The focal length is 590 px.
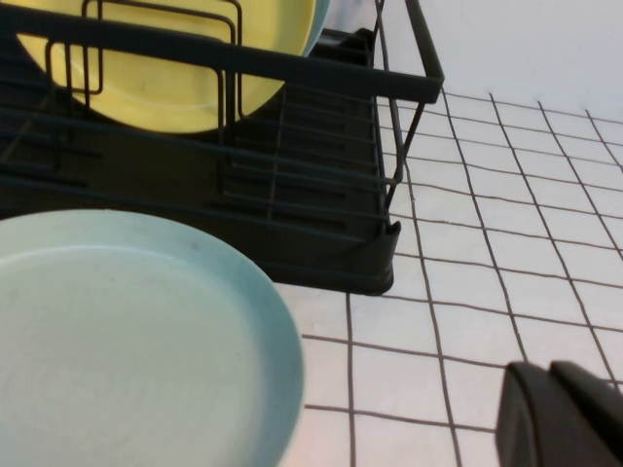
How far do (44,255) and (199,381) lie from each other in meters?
0.110

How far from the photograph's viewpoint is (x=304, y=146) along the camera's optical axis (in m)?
0.445

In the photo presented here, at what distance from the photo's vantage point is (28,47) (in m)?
0.393

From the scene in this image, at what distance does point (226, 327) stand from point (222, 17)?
21.1cm

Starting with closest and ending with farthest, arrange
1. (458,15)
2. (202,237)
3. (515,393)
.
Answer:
(515,393), (202,237), (458,15)

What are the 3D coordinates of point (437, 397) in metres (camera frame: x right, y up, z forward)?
(0.070, -0.082, 0.309)

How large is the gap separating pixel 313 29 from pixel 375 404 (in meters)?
0.247

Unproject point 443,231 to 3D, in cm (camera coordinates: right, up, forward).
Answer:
(9.9, 0.6, 41.7)

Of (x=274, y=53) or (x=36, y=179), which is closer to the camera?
(x=274, y=53)

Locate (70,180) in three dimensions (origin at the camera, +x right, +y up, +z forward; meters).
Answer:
(-0.143, 0.037, 0.363)

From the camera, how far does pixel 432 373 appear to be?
0.320 metres

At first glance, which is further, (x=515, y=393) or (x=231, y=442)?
(x=231, y=442)

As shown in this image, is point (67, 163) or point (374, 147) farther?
point (374, 147)

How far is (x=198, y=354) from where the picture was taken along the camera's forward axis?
292 mm

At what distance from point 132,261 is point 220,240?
4.9cm

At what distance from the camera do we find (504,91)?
0.595 metres

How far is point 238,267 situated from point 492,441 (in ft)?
0.514

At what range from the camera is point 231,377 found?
285 millimetres

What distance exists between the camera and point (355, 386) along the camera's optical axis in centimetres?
30.3

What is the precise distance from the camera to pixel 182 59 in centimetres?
26.3

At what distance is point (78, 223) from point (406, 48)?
37.6 centimetres

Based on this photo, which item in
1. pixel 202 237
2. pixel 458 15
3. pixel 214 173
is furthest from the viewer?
pixel 458 15

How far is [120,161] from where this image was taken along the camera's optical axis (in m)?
0.385
